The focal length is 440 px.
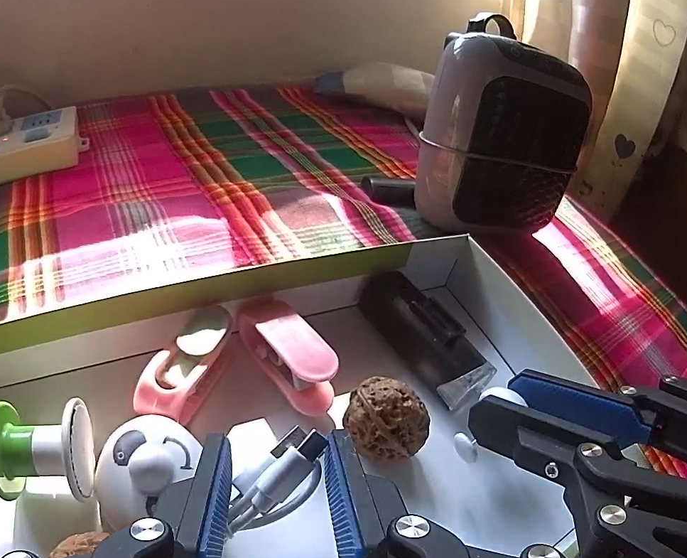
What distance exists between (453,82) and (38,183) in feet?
0.897

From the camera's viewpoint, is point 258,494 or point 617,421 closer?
point 258,494

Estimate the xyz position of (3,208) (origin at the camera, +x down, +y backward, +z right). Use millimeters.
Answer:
(-53, -216, -214)

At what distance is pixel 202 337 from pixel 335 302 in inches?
2.77

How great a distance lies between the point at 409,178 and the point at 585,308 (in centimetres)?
16.5

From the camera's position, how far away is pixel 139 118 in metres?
0.346

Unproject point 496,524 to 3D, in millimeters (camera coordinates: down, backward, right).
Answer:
(90, -142, 63)

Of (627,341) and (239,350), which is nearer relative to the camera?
(239,350)

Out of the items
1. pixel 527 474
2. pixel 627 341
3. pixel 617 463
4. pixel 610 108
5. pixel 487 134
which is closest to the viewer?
pixel 617 463

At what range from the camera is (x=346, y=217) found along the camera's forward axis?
0.273 metres

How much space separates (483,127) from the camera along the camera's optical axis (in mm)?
230

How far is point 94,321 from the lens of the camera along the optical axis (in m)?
0.139

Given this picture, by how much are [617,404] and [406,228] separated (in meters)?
0.178

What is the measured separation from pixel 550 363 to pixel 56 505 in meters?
0.207

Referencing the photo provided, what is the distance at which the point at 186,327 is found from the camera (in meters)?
0.151

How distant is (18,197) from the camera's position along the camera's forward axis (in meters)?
0.229

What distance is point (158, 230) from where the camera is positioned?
0.225 m

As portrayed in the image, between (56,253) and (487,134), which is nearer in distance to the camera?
(56,253)

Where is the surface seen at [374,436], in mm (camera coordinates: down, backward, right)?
(52, -140, 11)

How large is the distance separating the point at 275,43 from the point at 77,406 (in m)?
0.441

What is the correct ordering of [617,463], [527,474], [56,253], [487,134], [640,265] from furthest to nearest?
[640,265] > [487,134] > [56,253] > [527,474] > [617,463]

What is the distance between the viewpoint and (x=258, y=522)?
107 millimetres

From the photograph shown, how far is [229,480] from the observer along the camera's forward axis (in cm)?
9.9
